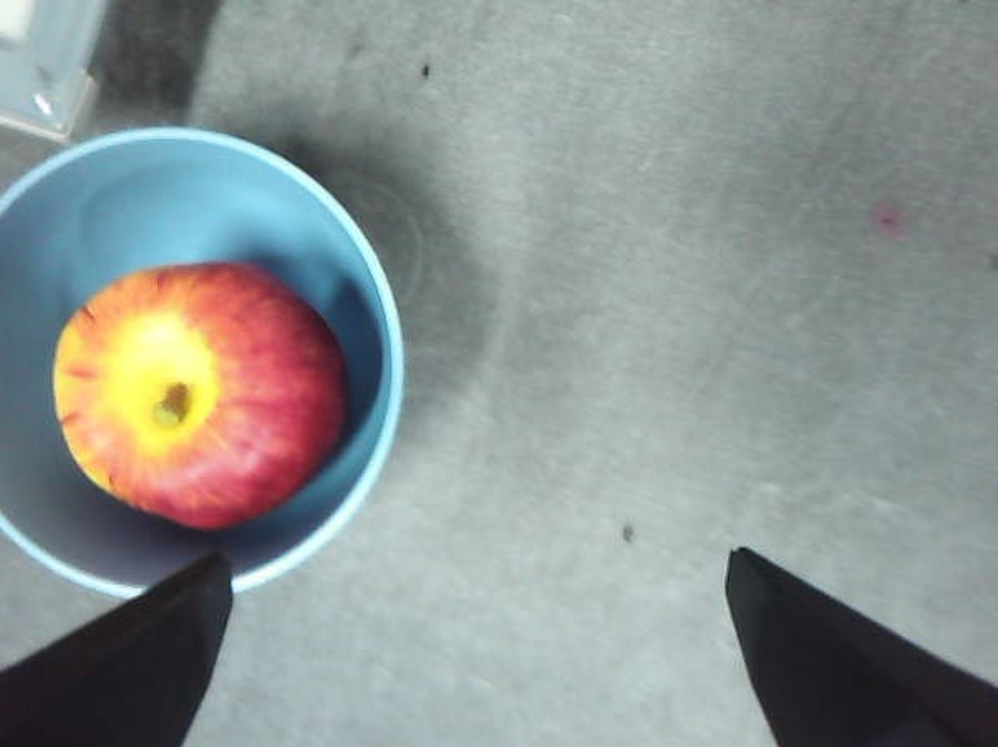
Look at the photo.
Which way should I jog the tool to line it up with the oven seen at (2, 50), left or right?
Left, no doubt.
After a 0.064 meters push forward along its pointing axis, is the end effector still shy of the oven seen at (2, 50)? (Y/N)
Y.
